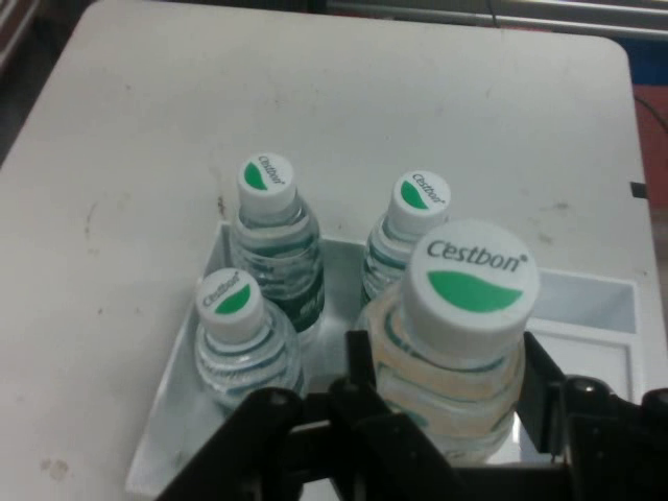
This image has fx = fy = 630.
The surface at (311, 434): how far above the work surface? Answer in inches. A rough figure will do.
13
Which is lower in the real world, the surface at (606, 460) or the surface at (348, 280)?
surface at (348, 280)
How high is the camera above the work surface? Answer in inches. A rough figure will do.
18
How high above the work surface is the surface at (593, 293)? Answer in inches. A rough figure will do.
3
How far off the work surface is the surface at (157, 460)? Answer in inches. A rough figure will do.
2
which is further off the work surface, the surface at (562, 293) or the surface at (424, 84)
surface at (562, 293)
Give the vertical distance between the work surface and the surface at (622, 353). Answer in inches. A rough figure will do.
3
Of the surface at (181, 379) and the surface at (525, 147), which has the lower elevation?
surface at (525, 147)
